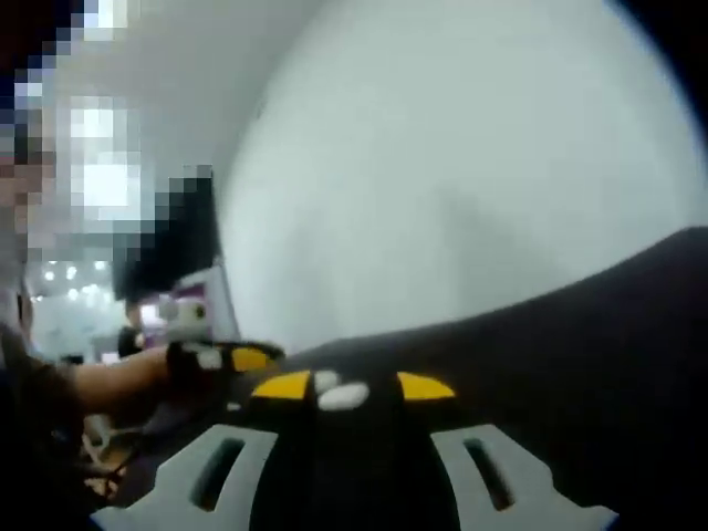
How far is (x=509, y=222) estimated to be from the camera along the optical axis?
416 mm

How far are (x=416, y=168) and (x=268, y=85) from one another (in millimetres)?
1390

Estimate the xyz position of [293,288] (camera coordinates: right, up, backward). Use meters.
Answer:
(-0.308, -0.107, -1.179)

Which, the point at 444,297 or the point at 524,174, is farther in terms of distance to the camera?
the point at 444,297

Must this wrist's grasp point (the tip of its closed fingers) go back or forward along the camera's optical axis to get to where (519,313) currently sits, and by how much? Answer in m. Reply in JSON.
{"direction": "forward", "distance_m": 0.213}

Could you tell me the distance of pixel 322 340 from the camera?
3.404 ft

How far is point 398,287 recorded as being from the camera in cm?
67.8

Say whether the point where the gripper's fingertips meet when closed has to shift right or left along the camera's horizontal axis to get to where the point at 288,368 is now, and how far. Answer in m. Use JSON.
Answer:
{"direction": "left", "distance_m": 0.192}

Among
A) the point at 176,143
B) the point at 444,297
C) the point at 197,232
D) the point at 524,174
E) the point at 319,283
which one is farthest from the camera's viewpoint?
the point at 176,143

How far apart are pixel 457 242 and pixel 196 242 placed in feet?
2.697

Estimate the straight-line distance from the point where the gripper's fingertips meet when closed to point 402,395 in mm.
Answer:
40

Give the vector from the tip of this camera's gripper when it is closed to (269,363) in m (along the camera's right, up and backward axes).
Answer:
(-0.116, -0.064, -0.134)

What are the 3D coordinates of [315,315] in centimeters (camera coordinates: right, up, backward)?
(-17.3, -22.1, -105.1)

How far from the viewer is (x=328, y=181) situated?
84.8 cm

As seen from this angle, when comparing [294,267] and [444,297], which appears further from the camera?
[294,267]

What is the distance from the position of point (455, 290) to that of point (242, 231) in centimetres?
167.3

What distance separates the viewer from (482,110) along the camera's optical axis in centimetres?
38.8

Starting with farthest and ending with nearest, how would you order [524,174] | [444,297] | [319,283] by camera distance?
1. [319,283]
2. [444,297]
3. [524,174]

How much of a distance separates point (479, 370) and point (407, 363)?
0.486 ft

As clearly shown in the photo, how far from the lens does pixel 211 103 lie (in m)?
1.109

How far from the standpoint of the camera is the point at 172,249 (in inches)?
27.24

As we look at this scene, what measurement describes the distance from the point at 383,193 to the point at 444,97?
0.333m

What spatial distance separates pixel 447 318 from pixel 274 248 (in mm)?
1025

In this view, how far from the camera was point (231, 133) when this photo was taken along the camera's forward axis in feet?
4.857

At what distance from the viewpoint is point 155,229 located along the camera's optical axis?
69.0 centimetres

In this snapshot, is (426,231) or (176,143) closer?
(426,231)

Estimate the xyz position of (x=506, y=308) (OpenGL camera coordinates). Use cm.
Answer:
(32.7, -8.8, -42.4)
